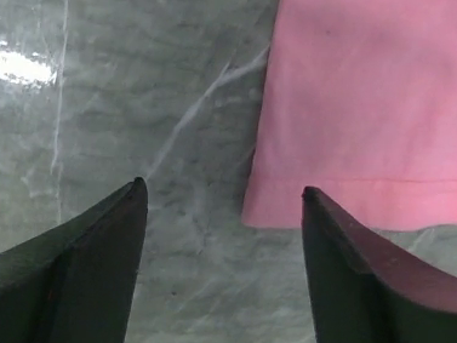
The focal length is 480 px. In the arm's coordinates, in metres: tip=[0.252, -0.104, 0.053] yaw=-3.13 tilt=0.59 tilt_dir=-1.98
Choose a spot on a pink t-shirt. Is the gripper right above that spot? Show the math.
Pink t-shirt: at (438, 27)
Spot straight below the gripper: (199, 145)
Gap right in the image ≈ 0.100 m
Gap up in the image ≈ 0.045 m
Image right, in the arm's axes = (cos(yaw), sin(yaw)) = (cos(-3.13), sin(-3.13)) = (-1.000, -0.012)
Image up, in the arm's axes = (-sin(yaw), cos(yaw)) = (0.012, -1.000)
Move = gap right × image right + gap up × image up = 0.100 × (-1.000, -0.012) + 0.045 × (0.012, -1.000) = (-0.099, -0.046) m
Target = tip + move = (0.252, -0.104) + (-0.099, -0.046) = (0.153, -0.150) m
Distance to move = √((-0.099)² + (-0.046)²) = 0.109 m
Lined up (within 0.02 m)? 0.109 ≥ 0.02, so no
